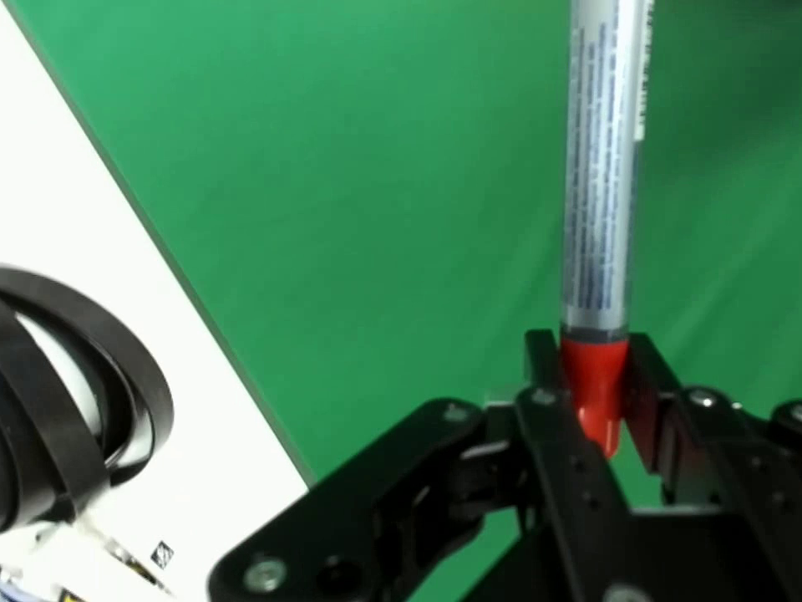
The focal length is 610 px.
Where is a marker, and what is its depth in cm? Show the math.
Location: (598, 208)
Edge pixels: (564, 226), (630, 228)
Span in pixels = √((630 − 564)² + (228 − 226)²) = 66 px
True span ≈ 1.5 cm
Depth = focal length × true span ÷ span in pixels = 610 × 1.5 ÷ 66 = 13.9 cm
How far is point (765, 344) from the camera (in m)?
0.34
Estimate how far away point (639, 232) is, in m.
0.32
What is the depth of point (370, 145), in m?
0.32
